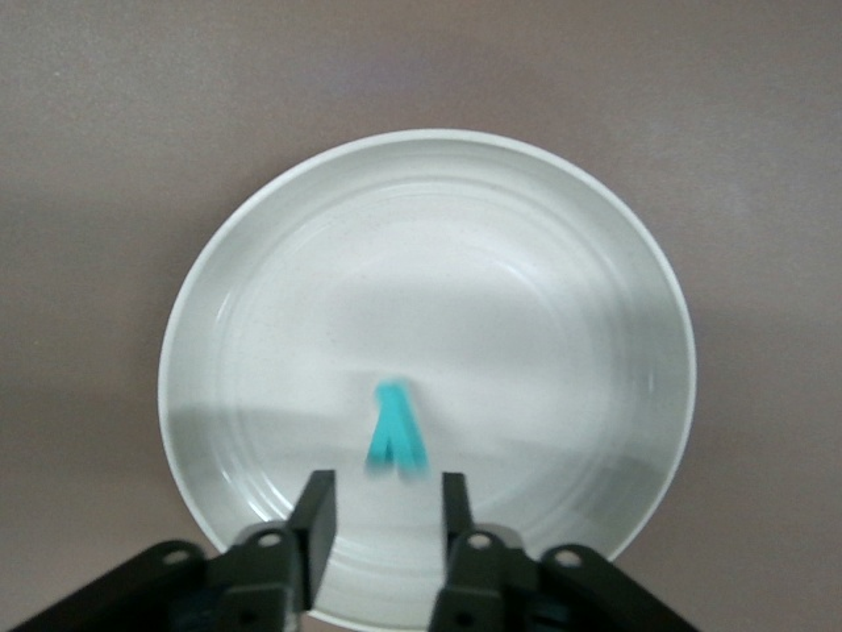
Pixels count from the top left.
to point at the beige plate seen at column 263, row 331 how must the gripper move in left right and up down
[1] 2.0 inches right and 2.0 inches down
[2] 2.0 inches right and 2.0 inches up
[3] 2.0 inches left and 2.0 inches up
[4] 2.0 inches left and 2.0 inches down
[3]

How far away along the pointing direction is the beige plate from the gripper fingertips?
[1] 2.9 inches
[2] 1.4 inches
[3] 2.0 inches
[2]

